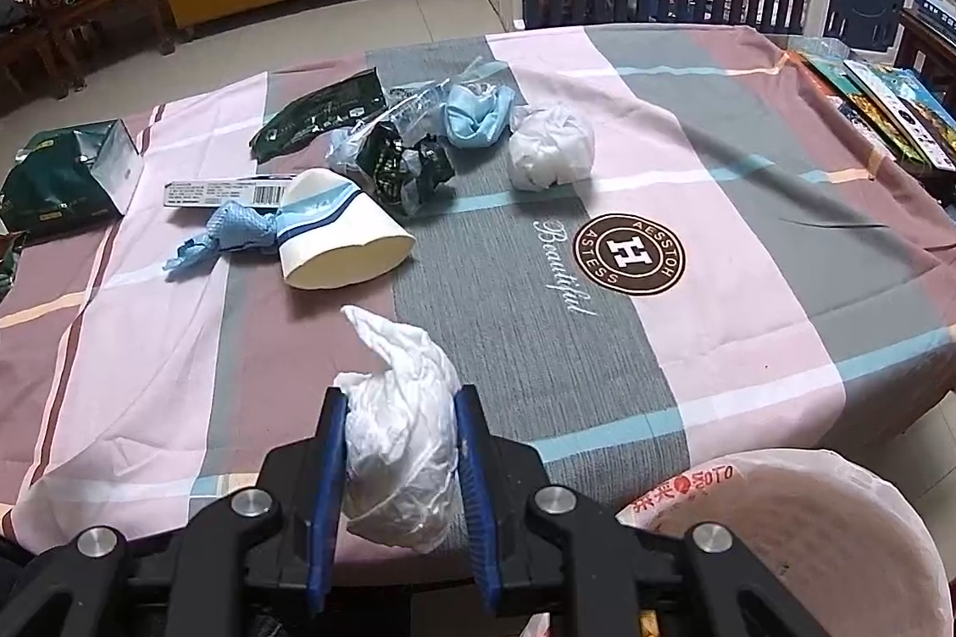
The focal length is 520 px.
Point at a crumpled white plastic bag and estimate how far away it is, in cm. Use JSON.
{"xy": [405, 434], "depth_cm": 11.0}
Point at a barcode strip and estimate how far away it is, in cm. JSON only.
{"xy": [227, 192], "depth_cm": 41.1}
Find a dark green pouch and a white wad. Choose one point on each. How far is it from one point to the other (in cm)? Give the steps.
Dark green pouch: pixel (320, 116), depth ~ 48.9 cm
White wad: pixel (549, 146), depth ~ 36.4 cm
Gap across the image ~ 19.7 cm
Depth gap = 48.9 - 36.4 = 12.5 cm
Distance = sqrt(gap across the image**2 + depth gap**2) = sqrt(19.7**2 + 12.5**2) = 23.3 cm
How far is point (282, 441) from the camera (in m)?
0.287
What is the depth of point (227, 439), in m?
0.292
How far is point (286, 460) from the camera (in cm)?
9.0
